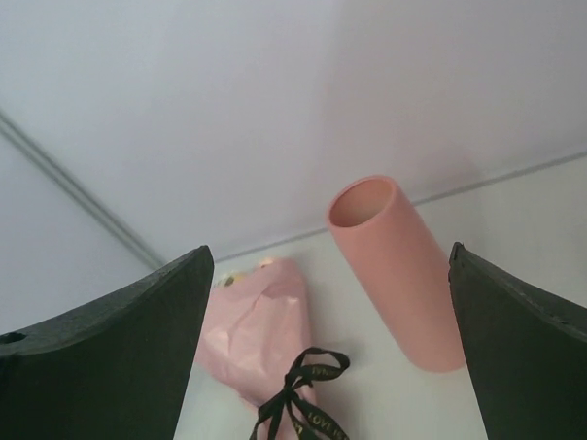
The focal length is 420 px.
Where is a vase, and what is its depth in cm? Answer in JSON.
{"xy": [392, 251], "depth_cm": 43.6}
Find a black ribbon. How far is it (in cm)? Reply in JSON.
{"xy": [317, 423], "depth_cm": 52.5}
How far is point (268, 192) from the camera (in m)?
0.92
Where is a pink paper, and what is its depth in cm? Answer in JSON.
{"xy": [254, 338], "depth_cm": 67.1}
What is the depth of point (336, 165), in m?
0.84
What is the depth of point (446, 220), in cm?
77.0
